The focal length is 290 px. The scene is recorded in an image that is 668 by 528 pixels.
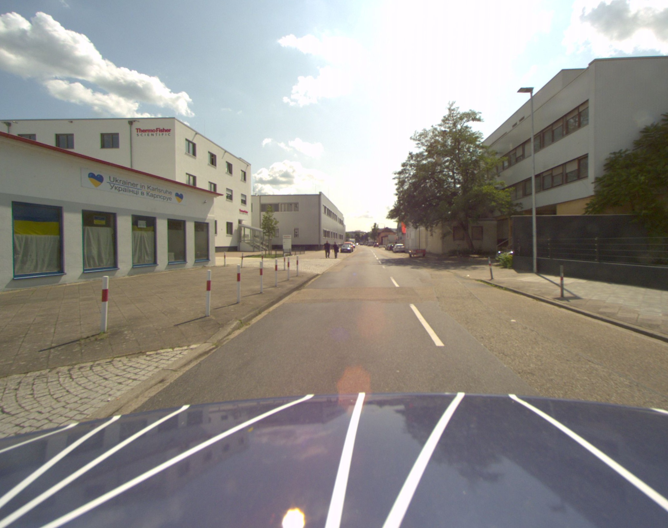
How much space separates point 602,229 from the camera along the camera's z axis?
13.7 metres

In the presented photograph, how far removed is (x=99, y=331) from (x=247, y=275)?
876cm

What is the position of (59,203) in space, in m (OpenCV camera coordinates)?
(-9.19, -2.08, 10.84)

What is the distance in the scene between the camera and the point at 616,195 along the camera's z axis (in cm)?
1396

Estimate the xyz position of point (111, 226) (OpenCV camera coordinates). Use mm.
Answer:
(-10649, -1867, 15380)

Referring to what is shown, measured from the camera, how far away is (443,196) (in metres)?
27.9

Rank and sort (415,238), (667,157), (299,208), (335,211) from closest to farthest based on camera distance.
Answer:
(667,157)
(415,238)
(299,208)
(335,211)

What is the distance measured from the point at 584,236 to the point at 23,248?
22.8m

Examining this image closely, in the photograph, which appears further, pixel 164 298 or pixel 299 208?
pixel 299 208

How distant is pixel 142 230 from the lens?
46.6 ft

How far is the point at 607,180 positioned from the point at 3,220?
25.1m

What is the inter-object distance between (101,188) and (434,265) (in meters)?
18.5

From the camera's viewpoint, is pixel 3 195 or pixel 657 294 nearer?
pixel 657 294

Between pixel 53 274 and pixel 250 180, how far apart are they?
4137 centimetres

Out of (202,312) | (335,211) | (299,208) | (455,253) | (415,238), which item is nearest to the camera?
(202,312)

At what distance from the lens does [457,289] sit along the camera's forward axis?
1005 cm

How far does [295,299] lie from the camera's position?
9316 millimetres

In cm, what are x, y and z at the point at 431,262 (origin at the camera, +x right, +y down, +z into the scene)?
(825, -20, 2371)

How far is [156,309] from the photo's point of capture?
302 inches

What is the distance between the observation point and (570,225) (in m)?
14.0

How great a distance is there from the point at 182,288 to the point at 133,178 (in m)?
6.18

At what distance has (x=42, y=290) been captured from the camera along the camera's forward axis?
34.6 feet

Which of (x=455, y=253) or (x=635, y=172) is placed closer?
(x=635, y=172)
